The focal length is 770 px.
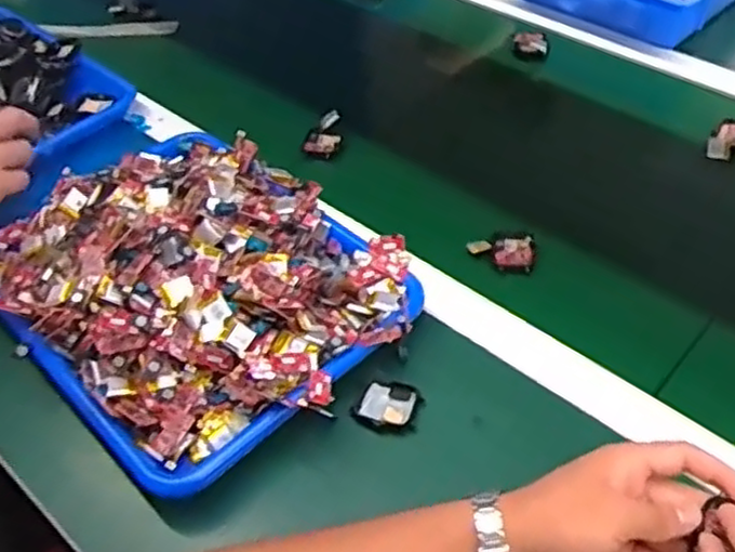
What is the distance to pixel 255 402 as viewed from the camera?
534 mm

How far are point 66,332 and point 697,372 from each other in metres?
0.46

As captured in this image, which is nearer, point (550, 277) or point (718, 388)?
point (718, 388)

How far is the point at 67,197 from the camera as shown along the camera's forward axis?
0.65 meters

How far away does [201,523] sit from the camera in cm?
52.2

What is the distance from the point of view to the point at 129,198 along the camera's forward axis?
25.30 inches

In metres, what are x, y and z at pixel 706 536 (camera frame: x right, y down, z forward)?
(0.186, 0.143, 0.415)

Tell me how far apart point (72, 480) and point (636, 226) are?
1.861ft

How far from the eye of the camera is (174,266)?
1.865ft

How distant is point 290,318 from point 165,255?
103 mm

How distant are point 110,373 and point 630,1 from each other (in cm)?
65.6

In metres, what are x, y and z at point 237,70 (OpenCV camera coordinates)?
(-0.146, -0.230, 0.875)

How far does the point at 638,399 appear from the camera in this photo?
0.60 metres

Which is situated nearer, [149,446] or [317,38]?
[149,446]

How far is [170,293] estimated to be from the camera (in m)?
0.56

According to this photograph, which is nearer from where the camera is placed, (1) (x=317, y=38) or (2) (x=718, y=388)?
(2) (x=718, y=388)

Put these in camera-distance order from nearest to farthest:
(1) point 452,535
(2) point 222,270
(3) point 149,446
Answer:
(1) point 452,535 < (3) point 149,446 < (2) point 222,270

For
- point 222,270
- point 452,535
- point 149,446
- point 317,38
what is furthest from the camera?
point 317,38

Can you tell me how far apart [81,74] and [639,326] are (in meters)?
0.64

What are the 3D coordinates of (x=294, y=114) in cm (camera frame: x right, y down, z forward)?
(-8.5, -19.0, 91.1)

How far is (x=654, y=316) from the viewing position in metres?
0.59

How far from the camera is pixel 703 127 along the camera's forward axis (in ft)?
2.50

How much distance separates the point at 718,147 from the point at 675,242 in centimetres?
10.4
